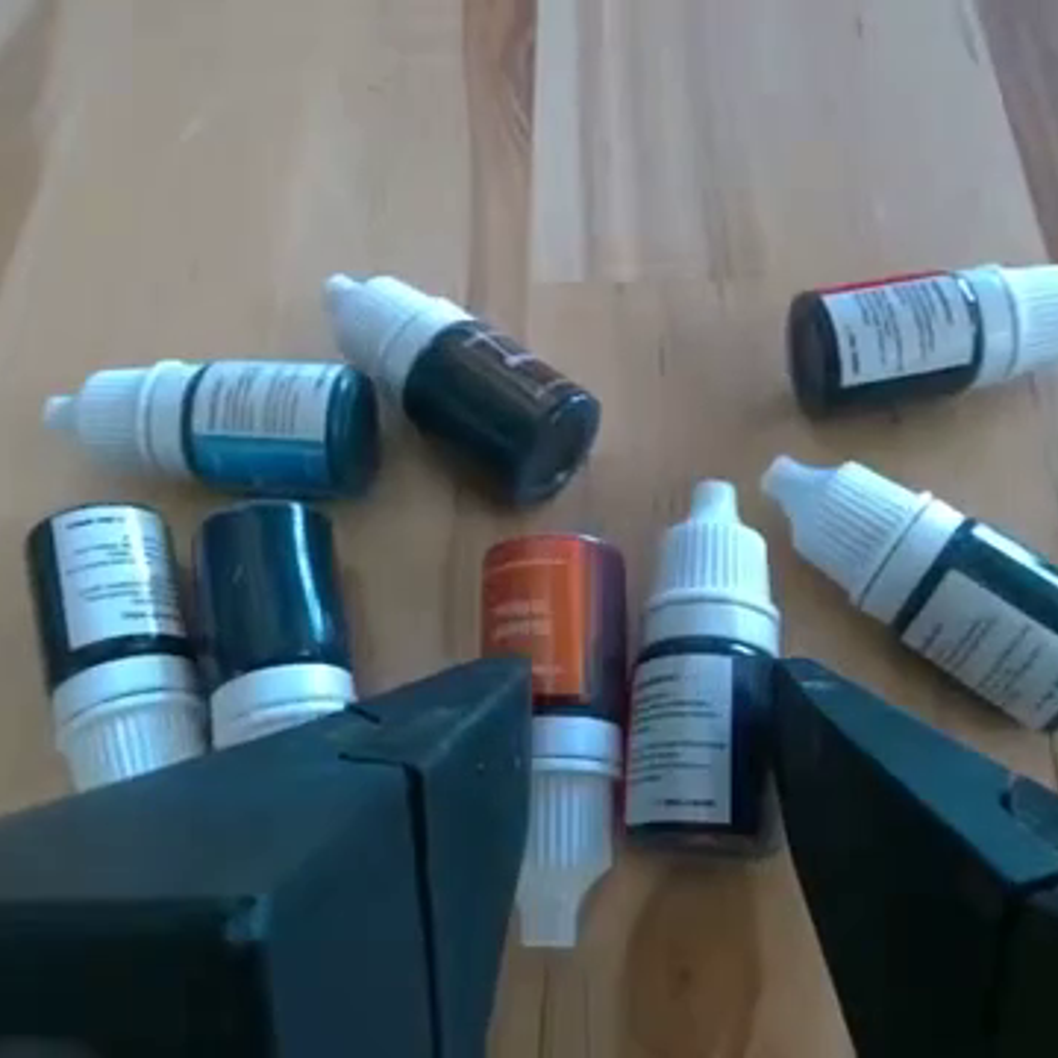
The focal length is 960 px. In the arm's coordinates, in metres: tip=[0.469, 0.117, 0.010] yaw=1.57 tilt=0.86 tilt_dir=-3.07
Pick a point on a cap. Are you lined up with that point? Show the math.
Cap: at (709, 601)
Going straight down, the gripper lands at: (664, 711)
Gap right in the image ~ 0.007 m
Gap up in the image ~ 0.013 m
Image right, in the arm's axes = (cos(yaw), sin(yaw)) = (cos(1.57), sin(1.57)) = (0.001, 1.000)
Image up, in the arm's axes = (-sin(yaw), cos(yaw)) = (-1.000, 0.001)
Move = gap right * image right + gap up * image up = 0.007 * (0.001, 1.000) + 0.013 * (-1.000, 0.001) = (-0.013, 0.007) m
Target = tip + move = (0.469, 0.117) + (-0.013, 0.007) = (0.456, 0.124) m
Distance to move = sqrt((-0.013)**2 + 0.007**2) = 0.015 m
Lined up (within 0.02 m)? 0.015 < 0.02, so yes
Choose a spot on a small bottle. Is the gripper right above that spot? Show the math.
Small bottle: at (988, 612)
Going straight down, the gripper lands at: (664, 711)
Gap right in the image ~ 0.041 m
Gap up in the image ~ 0.011 m
Image right, in the arm's axes = (cos(yaw), sin(yaw)) = (cos(1.57), sin(1.57)) = (0.001, 1.000)
Image up, in the arm's axes = (-sin(yaw), cos(yaw)) = (-1.000, 0.001)
Move = gap right * image right + gap up * image up = 0.041 * (0.001, 1.000) + 0.011 * (-1.000, 0.001) = (-0.011, 0.041) m
Target = tip + move = (0.469, 0.117) + (-0.011, 0.041) = (0.458, 0.158) m
Distance to move = sqrt((-0.011)**2 + 0.041**2) = 0.042 m
Lined up (within 0.02 m)? 0.042 >= 0.02, so no
